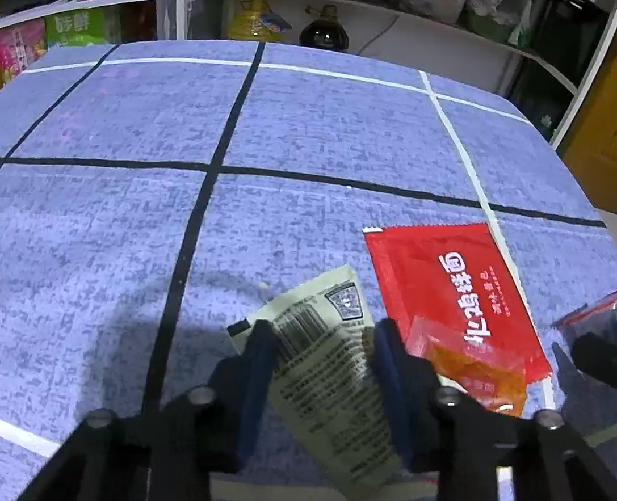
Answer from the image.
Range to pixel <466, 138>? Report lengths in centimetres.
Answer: Approximately 25.3cm
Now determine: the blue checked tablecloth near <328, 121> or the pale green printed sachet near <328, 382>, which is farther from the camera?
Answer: The blue checked tablecloth
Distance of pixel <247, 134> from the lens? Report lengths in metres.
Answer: Approximately 0.209m
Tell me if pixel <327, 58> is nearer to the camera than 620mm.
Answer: Yep
